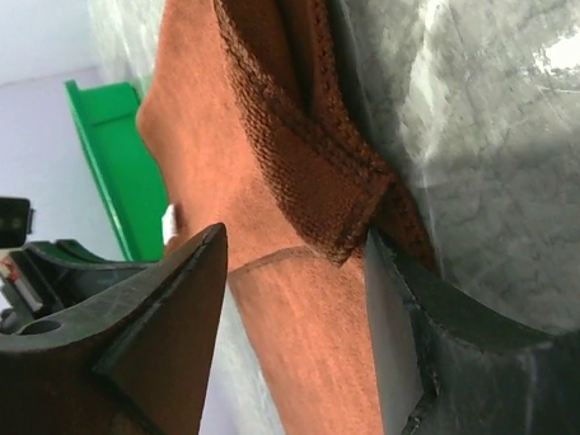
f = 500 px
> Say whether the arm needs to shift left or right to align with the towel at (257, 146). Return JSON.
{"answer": "left"}
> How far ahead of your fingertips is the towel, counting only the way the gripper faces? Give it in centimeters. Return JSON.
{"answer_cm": 1.5}
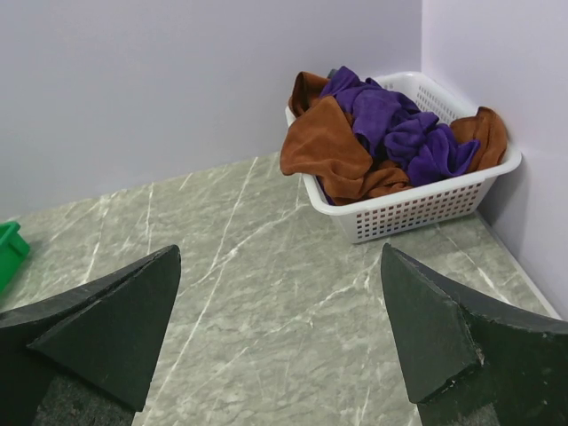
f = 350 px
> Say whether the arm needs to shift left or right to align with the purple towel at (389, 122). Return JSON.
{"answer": "right"}
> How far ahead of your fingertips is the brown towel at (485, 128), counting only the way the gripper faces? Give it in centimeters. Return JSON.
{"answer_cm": 29.4}
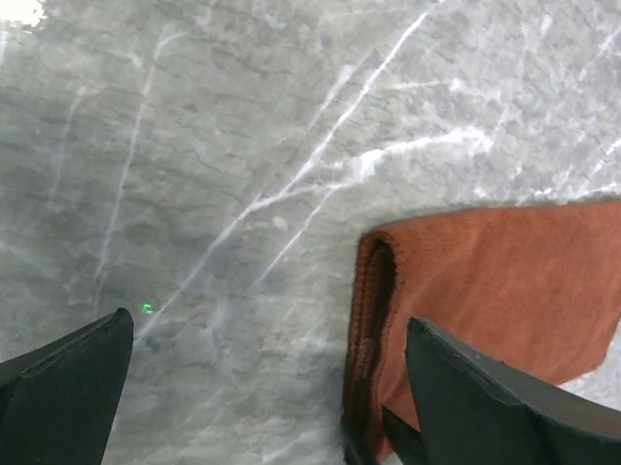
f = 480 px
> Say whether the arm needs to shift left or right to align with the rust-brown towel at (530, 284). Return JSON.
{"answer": "right"}
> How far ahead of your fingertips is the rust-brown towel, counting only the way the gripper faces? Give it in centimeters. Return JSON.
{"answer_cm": 12.4}
